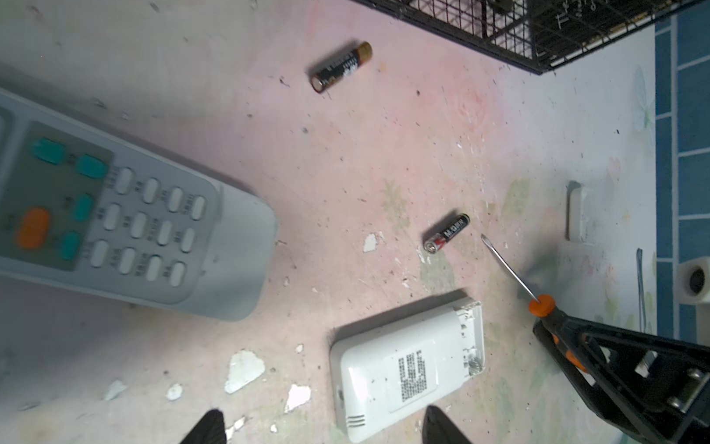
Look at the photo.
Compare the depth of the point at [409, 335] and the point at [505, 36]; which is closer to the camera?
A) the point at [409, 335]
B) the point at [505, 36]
A)
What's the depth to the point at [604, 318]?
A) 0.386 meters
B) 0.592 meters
A)
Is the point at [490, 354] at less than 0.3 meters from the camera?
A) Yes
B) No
A)
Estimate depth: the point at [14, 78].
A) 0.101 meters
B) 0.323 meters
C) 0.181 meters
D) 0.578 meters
A)
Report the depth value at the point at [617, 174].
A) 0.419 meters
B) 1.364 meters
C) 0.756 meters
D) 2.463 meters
A)
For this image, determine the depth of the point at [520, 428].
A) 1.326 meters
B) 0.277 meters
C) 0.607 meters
B)
